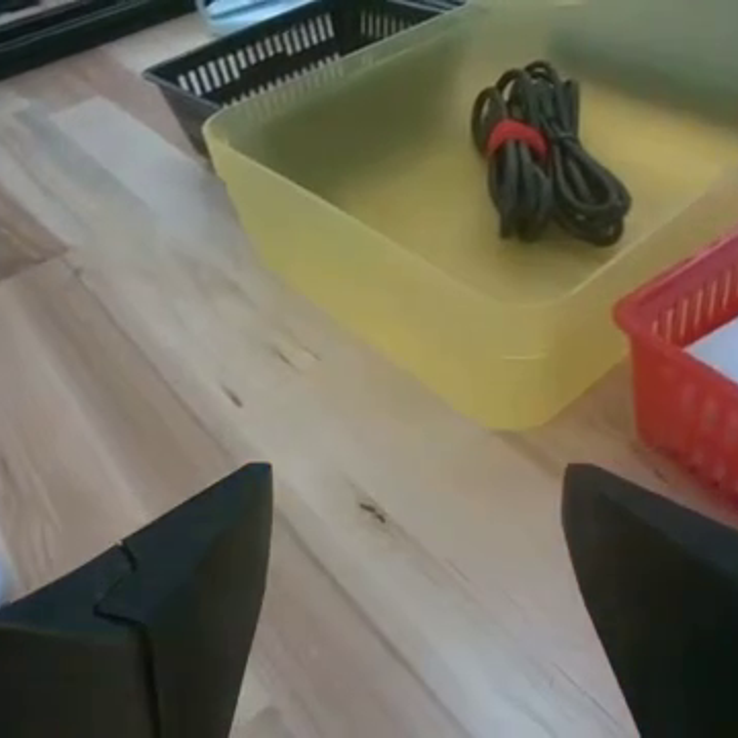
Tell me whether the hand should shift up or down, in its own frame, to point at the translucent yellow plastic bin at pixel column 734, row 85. up
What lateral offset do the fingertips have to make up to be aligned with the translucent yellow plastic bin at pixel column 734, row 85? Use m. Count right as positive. 0.180
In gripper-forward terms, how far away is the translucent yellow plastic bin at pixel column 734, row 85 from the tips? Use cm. 27.0
